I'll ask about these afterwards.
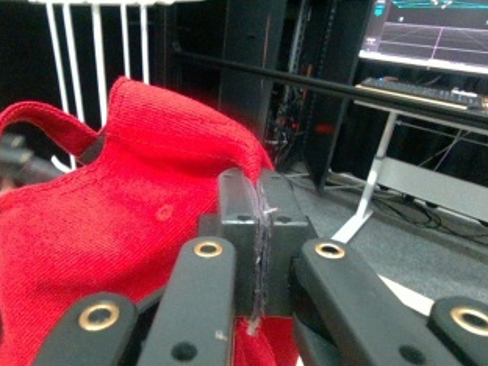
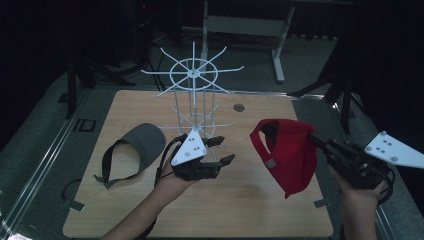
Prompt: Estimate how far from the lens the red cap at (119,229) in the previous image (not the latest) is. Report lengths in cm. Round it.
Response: Depth: 12 centimetres.

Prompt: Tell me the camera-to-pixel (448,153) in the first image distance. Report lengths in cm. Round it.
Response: Roughly 189 centimetres.

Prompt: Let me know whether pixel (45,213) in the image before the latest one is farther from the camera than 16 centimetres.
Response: no

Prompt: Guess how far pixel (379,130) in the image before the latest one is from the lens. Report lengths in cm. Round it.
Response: About 215 centimetres from the camera.

